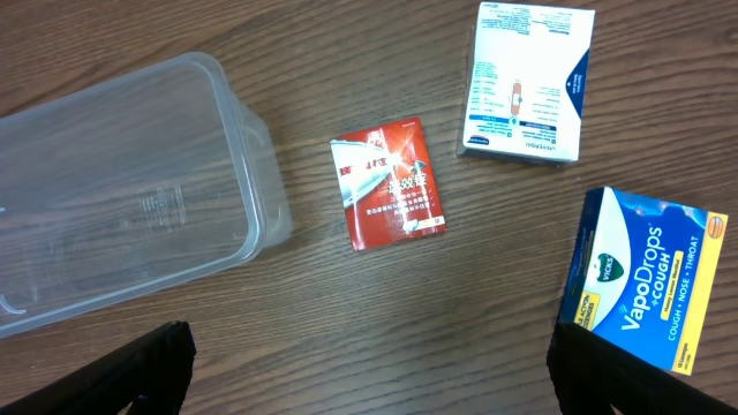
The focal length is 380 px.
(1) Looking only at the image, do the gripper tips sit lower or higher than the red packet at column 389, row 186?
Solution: Lower
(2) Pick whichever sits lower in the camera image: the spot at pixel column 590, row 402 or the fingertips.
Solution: The spot at pixel column 590, row 402
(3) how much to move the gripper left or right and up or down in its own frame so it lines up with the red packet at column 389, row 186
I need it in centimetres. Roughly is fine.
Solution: Right 2 cm / down 3 cm
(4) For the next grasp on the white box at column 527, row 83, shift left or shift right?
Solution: Right
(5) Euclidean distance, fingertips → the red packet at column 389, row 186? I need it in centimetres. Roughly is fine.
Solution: 19 cm
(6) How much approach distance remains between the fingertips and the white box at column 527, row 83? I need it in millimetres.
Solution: 203 mm
